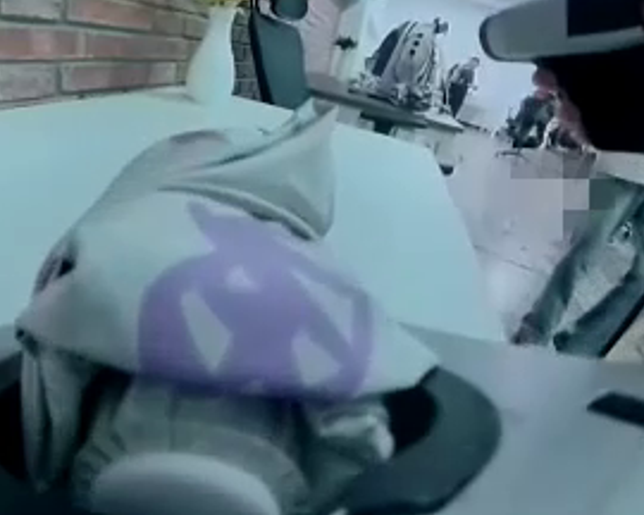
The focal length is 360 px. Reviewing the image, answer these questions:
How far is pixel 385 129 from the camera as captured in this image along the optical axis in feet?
4.501

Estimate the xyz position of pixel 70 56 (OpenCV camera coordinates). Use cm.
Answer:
(-38.7, -30.1, 40.7)

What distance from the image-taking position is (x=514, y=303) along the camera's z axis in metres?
2.150

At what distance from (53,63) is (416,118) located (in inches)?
49.60

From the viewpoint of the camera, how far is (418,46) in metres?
1.640

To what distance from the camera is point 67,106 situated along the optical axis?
16.91 inches

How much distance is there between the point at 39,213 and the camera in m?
0.219

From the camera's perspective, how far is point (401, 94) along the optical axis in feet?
4.802

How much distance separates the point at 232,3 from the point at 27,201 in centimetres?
55.5

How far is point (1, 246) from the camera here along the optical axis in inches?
6.96

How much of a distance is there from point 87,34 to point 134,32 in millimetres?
130

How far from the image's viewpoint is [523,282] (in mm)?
2382

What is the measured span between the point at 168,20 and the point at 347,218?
2.015 ft

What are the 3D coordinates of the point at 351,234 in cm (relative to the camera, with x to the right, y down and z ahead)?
(2.8, -2.1, 35.6)

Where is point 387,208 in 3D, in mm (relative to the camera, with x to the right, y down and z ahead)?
(77, -54, 436)

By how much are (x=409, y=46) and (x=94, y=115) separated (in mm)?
1678

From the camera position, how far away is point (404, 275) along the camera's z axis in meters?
0.320

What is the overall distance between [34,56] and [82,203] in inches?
12.79
